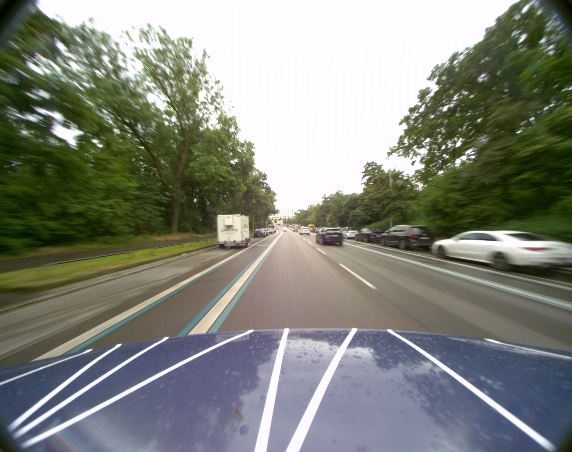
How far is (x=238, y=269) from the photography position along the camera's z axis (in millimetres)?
8069

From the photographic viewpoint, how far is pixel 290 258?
1040 cm

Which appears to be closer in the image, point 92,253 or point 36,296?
point 36,296

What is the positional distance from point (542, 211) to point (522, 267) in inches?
325

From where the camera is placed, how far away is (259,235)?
31.6 metres

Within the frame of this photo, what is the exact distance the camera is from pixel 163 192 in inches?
1047

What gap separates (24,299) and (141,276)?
2779 millimetres

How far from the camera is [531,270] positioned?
630 cm

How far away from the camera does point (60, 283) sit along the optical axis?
5.50 meters

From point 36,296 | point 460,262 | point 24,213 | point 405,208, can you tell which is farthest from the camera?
point 405,208

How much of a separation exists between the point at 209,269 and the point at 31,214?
34.0 feet

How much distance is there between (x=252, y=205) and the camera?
38.8m

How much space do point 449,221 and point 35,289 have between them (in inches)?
764

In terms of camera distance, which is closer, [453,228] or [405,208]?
[453,228]

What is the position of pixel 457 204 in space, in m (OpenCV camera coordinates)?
(11.69, -1.60, 13.77)

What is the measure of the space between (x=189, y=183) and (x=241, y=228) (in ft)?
60.4

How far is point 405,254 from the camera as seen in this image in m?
11.8

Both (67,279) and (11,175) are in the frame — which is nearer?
(67,279)

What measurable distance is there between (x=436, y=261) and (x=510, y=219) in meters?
8.38

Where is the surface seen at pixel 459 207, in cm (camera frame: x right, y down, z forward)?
(1147, -140, 1335)

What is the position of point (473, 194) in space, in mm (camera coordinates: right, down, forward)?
(11591, -2080, 12510)

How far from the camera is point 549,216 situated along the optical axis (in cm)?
1063

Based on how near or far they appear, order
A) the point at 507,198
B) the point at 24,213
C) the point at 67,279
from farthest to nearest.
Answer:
the point at 507,198
the point at 24,213
the point at 67,279
